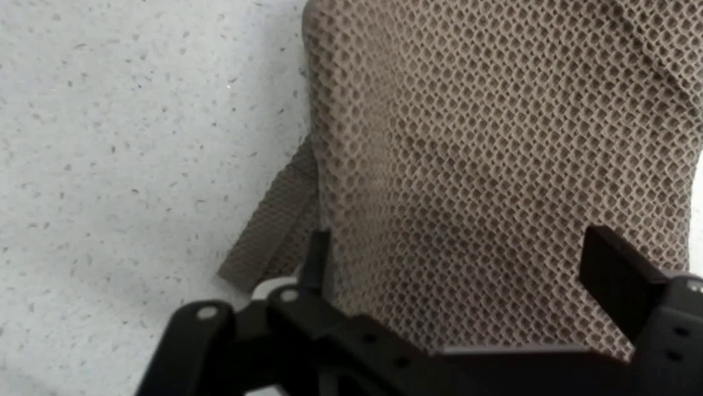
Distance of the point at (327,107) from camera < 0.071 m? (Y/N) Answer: N
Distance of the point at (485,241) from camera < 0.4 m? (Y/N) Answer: Y
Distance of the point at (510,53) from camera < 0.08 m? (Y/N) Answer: N
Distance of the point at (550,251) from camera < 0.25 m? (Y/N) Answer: Y
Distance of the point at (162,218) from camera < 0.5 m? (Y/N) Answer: Y
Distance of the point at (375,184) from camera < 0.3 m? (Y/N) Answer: Y
